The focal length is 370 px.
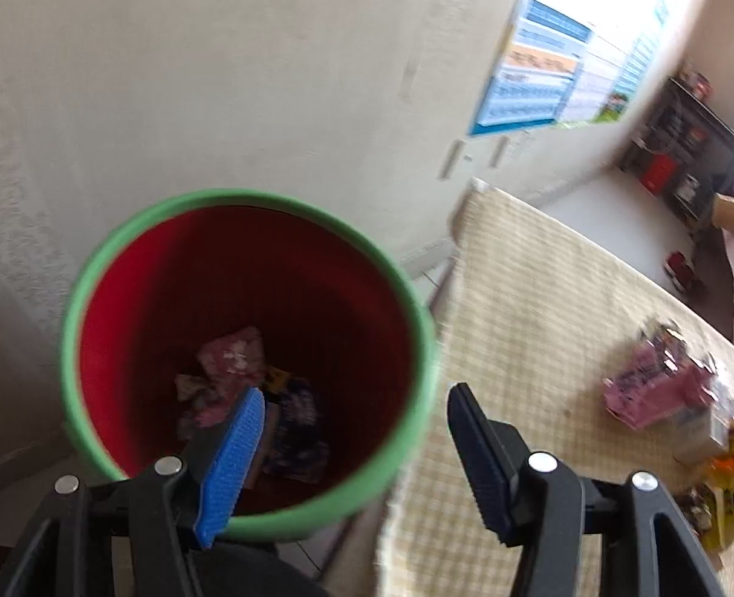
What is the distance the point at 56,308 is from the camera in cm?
30.7

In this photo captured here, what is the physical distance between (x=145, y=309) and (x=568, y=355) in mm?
360

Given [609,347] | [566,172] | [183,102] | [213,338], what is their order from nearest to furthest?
[183,102] → [609,347] → [213,338] → [566,172]

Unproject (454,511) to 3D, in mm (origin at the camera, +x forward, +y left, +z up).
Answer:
(196, -54, -129)

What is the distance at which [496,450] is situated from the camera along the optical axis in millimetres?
79

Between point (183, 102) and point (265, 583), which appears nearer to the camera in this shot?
point (265, 583)

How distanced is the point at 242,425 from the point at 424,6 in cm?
44.5

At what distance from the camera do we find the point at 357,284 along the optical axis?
29.3 cm

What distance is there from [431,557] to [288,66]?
0.408m

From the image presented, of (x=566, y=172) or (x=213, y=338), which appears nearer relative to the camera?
(x=213, y=338)

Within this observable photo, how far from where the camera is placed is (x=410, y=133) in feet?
1.642

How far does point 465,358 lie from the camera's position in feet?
0.858

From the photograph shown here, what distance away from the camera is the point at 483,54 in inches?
17.64

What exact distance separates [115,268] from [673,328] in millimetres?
485

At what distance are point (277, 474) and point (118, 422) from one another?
17.7 centimetres

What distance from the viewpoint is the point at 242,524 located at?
144mm

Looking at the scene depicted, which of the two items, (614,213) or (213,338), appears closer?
(213,338)

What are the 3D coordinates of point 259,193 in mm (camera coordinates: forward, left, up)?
(273, 83, 82)

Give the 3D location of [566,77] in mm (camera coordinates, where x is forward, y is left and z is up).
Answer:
(652, -458, 501)

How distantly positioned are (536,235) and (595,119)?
101.2cm

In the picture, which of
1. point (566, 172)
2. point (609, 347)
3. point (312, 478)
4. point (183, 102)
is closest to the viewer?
point (183, 102)

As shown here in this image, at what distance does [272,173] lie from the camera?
0.399 metres

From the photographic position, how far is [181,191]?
0.333 m
